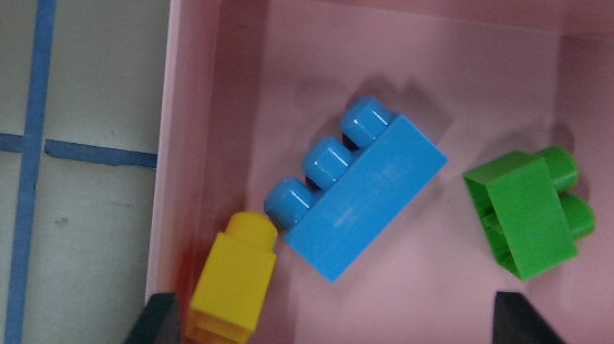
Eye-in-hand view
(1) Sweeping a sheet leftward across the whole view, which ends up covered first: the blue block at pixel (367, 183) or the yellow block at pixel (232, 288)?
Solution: The blue block.
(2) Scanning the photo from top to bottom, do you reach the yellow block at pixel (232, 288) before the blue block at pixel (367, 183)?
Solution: No.
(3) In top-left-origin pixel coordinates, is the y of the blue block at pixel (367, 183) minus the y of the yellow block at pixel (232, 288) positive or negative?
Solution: Negative.
